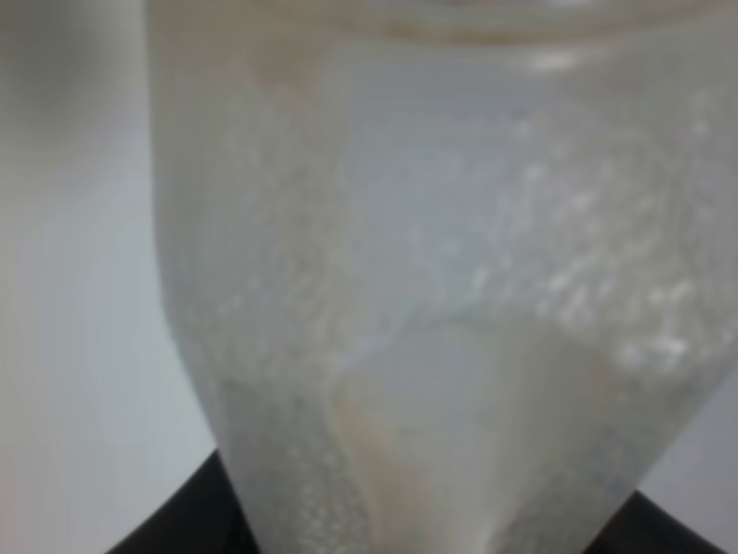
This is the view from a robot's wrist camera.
Pixel (99,447) — depth?
=> 267 mm
Camera distance of pixel (87,90)?
=> 269 mm
Find the depth of pixel (40,492).
=> 249 mm
I'm wondering how far pixel (30,372) is from pixel (87,90).
=> 107 mm
Distance of pixel (107,365) from the lens?
=> 273 mm
